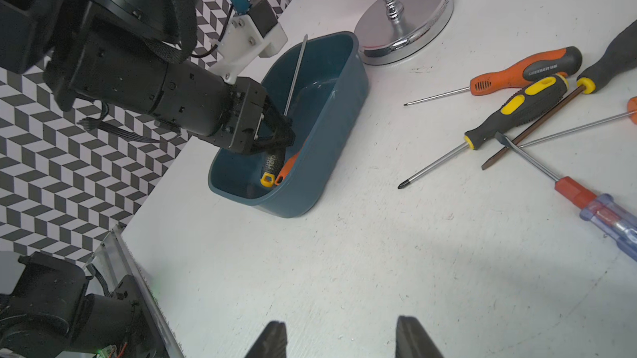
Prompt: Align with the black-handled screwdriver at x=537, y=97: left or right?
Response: Right.

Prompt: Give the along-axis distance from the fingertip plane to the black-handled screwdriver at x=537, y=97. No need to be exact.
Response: 0.16 m.

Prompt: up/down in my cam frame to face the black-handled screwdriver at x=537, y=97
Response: Up.

